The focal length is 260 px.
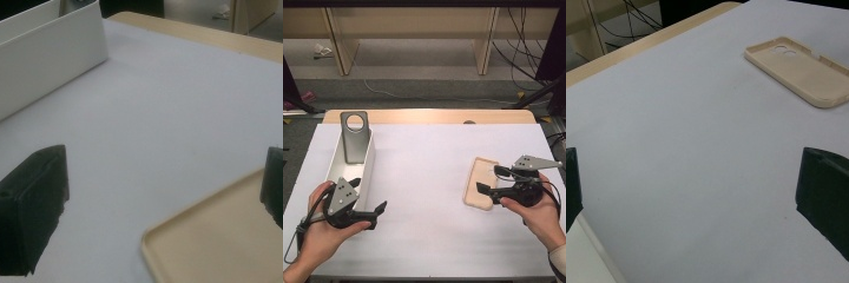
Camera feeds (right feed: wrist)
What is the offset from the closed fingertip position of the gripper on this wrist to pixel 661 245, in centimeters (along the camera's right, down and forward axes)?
(-2.9, 7.6, 8.8)

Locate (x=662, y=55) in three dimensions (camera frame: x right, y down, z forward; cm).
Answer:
(-8.0, -15.3, 44.3)

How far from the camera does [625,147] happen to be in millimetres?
281

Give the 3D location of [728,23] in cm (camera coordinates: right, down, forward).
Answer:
(3.9, -23.3, 51.8)

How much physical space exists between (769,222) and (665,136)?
14.4 cm

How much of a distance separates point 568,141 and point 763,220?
0.233 metres

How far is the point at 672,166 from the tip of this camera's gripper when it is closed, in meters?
0.151

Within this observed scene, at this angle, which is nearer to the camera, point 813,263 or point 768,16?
point 813,263

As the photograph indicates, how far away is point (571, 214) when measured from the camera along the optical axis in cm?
8.0

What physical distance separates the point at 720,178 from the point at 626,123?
142 mm

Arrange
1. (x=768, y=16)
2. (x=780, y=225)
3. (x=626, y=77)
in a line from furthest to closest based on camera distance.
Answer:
1. (x=768, y=16)
2. (x=626, y=77)
3. (x=780, y=225)

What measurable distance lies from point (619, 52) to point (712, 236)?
1.431 ft

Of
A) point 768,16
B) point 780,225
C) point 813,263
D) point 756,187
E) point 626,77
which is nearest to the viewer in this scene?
point 813,263

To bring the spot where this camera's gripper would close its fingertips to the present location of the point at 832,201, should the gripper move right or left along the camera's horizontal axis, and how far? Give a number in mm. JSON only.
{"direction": "right", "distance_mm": 47}

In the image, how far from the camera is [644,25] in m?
2.179

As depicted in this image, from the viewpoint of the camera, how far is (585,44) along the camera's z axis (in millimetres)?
1747

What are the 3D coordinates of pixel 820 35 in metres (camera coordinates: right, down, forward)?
(0.183, -0.175, 0.455)

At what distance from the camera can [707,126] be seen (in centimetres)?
30.3

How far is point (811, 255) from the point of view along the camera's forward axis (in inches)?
7.89

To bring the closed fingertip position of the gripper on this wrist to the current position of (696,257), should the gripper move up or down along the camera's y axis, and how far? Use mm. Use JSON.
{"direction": "down", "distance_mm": 82}

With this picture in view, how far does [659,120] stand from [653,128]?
0.047 ft

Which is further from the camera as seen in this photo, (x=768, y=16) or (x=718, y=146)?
(x=768, y=16)

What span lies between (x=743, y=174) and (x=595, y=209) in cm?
14.3

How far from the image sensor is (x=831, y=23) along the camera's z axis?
483 millimetres

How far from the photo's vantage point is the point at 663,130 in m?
0.301

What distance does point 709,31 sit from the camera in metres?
0.500

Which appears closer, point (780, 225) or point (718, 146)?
point (780, 225)
